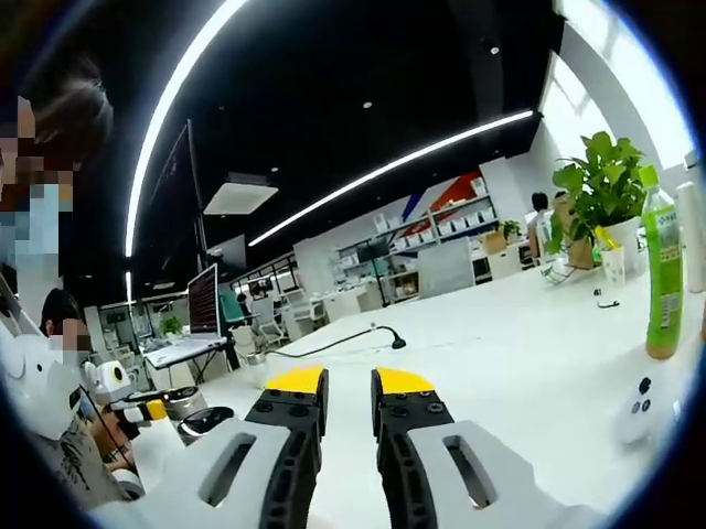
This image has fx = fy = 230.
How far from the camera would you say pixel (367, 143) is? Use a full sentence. Pixel (367, 143) appears at a camera distance of 3.22 m.
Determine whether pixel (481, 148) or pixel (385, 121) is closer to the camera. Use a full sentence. The nearer to the camera, of pixel (481, 148) and pixel (385, 121), is pixel (385, 121).
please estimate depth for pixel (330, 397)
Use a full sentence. Pixel (330, 397) lies at roughly 0.38 m from the camera.
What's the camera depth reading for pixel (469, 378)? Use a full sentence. From the viewpoint of this photo, pixel (469, 378) is 0.29 m away.
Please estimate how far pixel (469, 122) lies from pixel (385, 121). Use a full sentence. A straight line from pixel (469, 122) to pixel (385, 121) would be 1.58 m long.
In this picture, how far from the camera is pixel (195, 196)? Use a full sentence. In camera coordinates, pixel (195, 196) has a depth of 0.56 m.
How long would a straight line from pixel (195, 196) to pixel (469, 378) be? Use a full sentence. Pixel (195, 196) and pixel (469, 378) sit about 0.80 m from each other.
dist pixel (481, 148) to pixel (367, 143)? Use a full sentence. The distance from pixel (481, 148) to pixel (367, 143) is 2.51 m.
